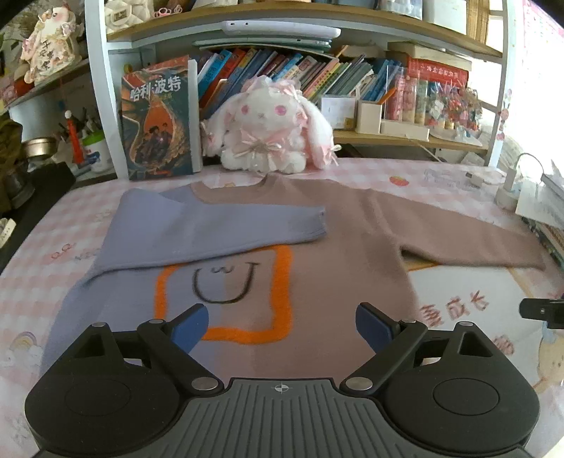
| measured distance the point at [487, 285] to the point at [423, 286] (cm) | 10 |
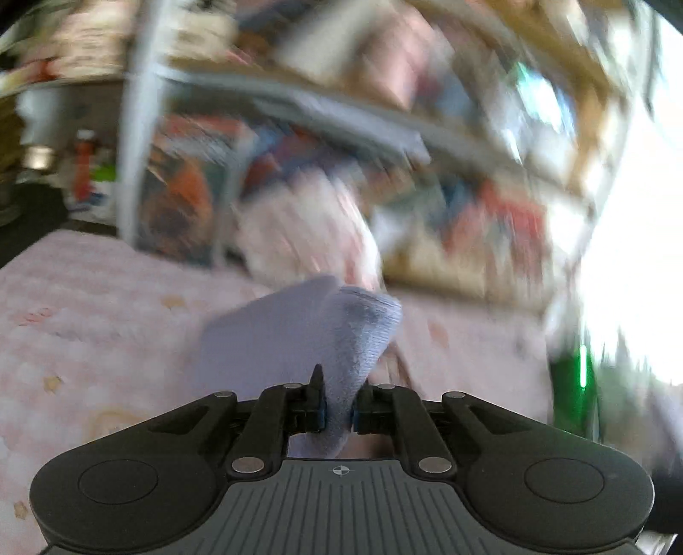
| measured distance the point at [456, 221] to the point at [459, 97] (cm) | 26 |
